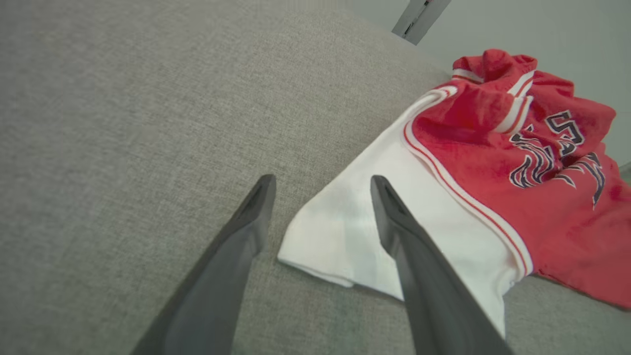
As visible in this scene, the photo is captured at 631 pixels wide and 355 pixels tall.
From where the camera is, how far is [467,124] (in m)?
0.17

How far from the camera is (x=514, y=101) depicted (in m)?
0.16

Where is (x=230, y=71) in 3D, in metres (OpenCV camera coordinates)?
(-0.053, -0.061, 0.149)

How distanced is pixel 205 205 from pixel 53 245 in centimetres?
5.3

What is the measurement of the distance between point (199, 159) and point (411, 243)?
9.9cm

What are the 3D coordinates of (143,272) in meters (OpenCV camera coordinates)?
(-0.064, 0.039, 0.087)

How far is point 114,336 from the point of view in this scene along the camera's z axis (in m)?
0.08

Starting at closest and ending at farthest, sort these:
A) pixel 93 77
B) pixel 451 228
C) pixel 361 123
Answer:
pixel 93 77, pixel 451 228, pixel 361 123

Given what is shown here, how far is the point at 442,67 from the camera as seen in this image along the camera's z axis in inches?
11.79

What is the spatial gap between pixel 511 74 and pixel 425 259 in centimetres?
22.3

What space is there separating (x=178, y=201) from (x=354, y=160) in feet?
0.31

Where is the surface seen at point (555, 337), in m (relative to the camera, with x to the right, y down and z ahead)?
(0.153, 0.107, 0.141)

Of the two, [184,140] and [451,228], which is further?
[451,228]

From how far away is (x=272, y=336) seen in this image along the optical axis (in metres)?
0.09

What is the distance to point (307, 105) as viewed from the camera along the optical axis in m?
0.16

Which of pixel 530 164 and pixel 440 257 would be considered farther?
pixel 530 164

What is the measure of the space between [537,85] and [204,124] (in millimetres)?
302

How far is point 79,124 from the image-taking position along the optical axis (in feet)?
0.33

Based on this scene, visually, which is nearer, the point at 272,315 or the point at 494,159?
the point at 272,315

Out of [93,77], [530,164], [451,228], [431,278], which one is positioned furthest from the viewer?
[530,164]

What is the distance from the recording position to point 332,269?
0.11 m

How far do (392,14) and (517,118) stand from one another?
0.52 meters

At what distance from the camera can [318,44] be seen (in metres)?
0.20
